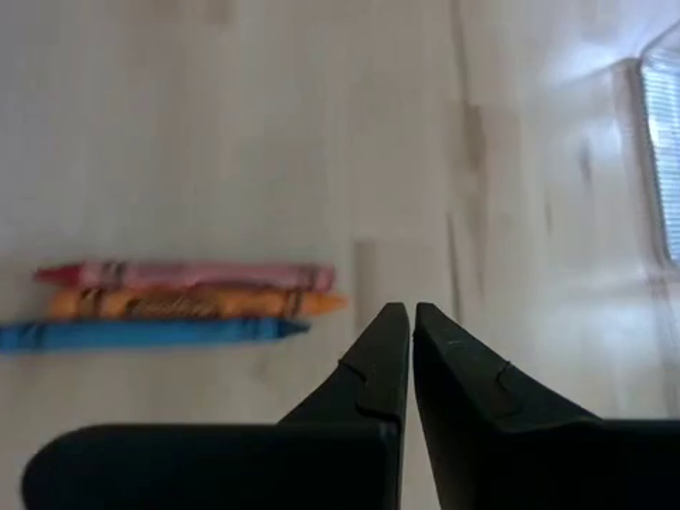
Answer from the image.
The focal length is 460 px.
[request] Which lies at the greater depth: point (439,418) or point (245,293)?
[reply] Point (245,293)
[request] If I'm looking through this camera, how far away is point (267,354) in metres?
[reply] 0.162 m
[request] depth from camera for point (274,191)
(in metres)
[reply] 0.171 m
[request] Of point (72,208) and point (594,293), which one is farther from the camera?
[reply] Point (594,293)
[request] I want to know how far point (335,255) is from the camera. (in metres)
[reply] 0.175 m
[request] Please compute the straight-line distance between point (245,293) and point (274,191). (in metres)
[reply] 0.040 m
[request] Now find how far point (335,255) is from point (72,208). (in metres)
[reply] 0.087 m
